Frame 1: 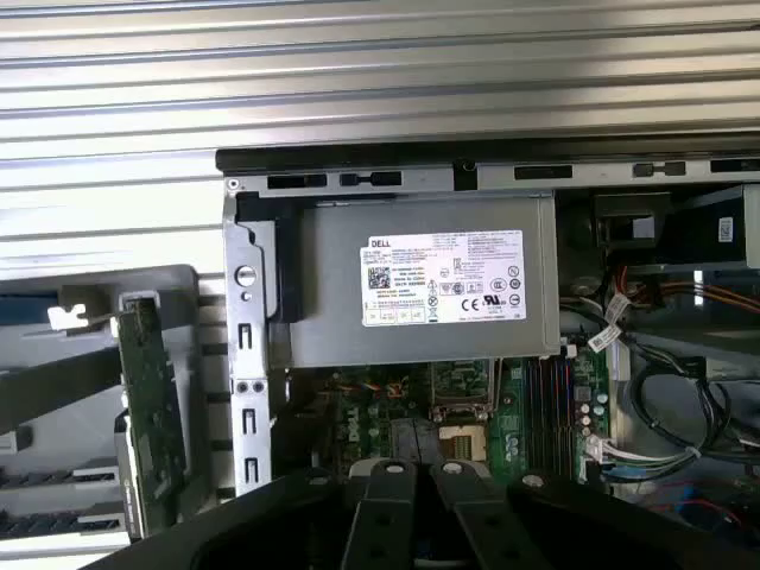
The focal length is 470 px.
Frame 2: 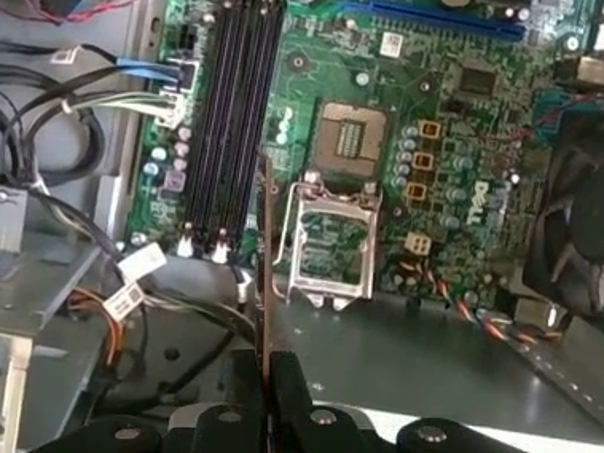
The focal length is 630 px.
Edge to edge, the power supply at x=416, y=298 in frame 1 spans 3 inches.
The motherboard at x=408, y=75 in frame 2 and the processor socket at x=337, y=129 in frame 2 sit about 2 inches from each other.
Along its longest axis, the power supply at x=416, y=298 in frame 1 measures 5 inches.
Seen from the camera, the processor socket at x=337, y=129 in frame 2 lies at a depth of 14 inches.
